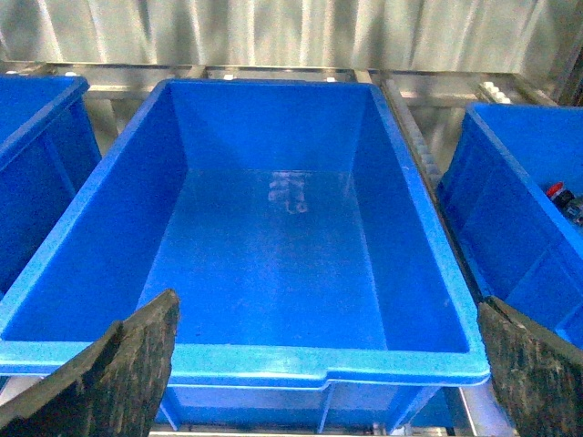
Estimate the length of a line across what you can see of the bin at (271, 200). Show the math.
Actual span ~ 35.4 cm
Edge pixels: (40, 249), (455, 260)
Span in pixels = sqrt((455 - 40)**2 + (260 - 249)**2) = 415 px
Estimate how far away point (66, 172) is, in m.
0.558
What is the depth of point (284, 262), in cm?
53.4
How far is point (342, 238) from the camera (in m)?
0.574
